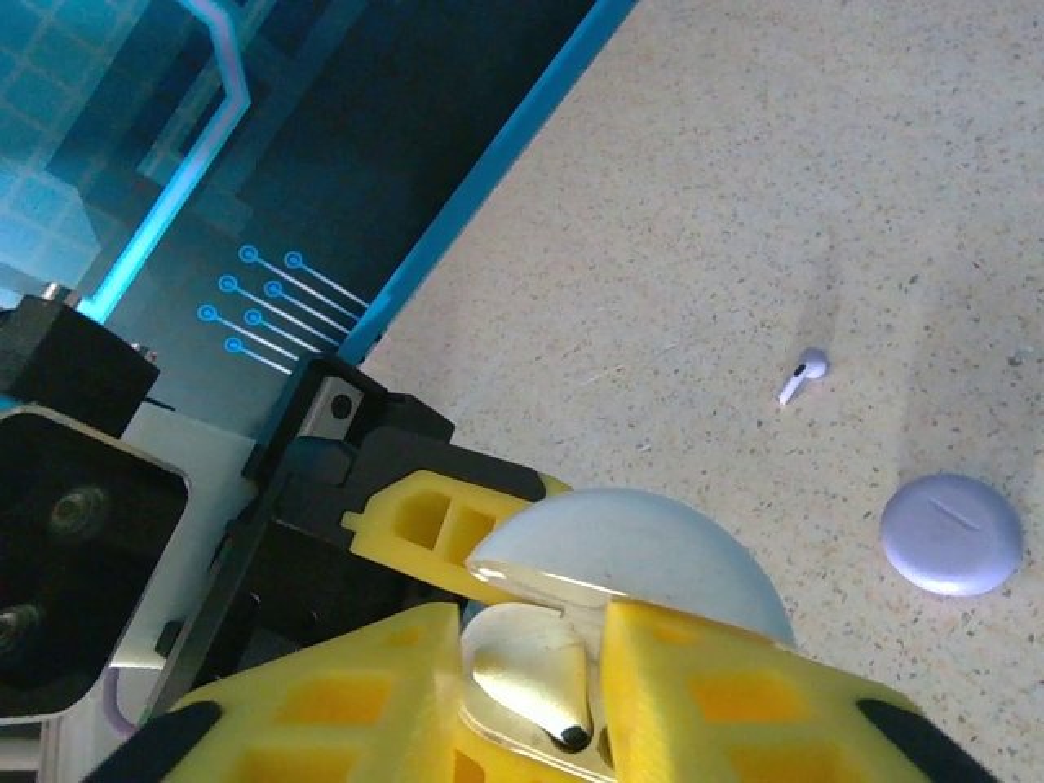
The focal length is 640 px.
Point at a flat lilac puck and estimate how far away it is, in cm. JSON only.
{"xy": [951, 534], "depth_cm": 25.2}
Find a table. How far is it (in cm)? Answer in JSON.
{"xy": [785, 196], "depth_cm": 39.6}
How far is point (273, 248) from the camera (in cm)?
63.6
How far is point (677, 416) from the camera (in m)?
0.383
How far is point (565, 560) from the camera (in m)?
0.085
